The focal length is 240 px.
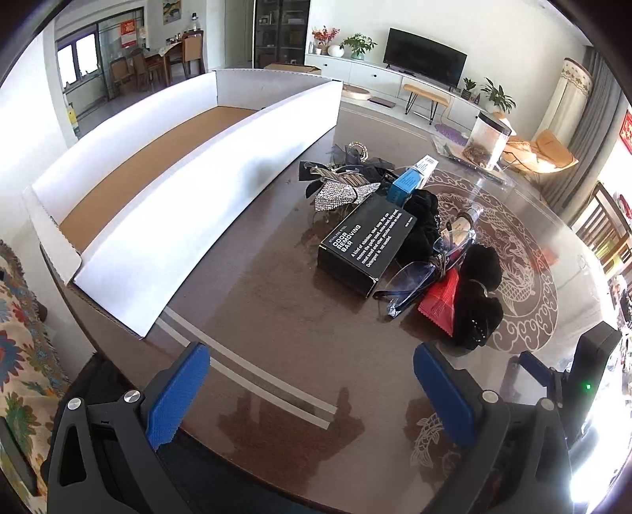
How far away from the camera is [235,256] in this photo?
23.6 centimetres

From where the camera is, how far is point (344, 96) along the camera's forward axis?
2071 millimetres

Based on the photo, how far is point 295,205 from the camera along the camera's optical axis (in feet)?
0.925

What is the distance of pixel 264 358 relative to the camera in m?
0.185

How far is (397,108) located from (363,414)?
2877 mm

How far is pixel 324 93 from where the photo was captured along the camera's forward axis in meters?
0.306

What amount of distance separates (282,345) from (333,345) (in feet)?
0.141

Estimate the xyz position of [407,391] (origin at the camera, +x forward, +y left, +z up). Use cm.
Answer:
(17.8, -8.3, -9.9)

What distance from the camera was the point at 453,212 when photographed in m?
0.313

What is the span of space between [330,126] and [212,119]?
0.835 ft

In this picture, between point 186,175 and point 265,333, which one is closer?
point 186,175

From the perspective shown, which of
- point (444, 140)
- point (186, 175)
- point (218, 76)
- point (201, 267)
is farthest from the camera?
point (444, 140)

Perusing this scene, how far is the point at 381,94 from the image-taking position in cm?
215.7

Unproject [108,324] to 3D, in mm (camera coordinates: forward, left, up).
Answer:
(179, 203, -51)

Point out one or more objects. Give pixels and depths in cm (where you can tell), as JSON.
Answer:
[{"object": "patterned cloth", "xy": [19, 336]}, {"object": "long white cardboard tray", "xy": [166, 221], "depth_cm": 16.0}, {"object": "red packet", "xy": [441, 300], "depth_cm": 19.6}, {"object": "black velvet bow", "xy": [478, 300], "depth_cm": 18.8}, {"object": "clear fish tank", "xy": [488, 140]}, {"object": "rhinestone bow", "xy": [343, 194], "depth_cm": 21.9}]

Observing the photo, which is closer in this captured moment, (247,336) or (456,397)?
(456,397)

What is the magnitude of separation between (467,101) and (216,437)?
3.161 metres

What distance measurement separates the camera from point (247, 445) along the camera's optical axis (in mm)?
145
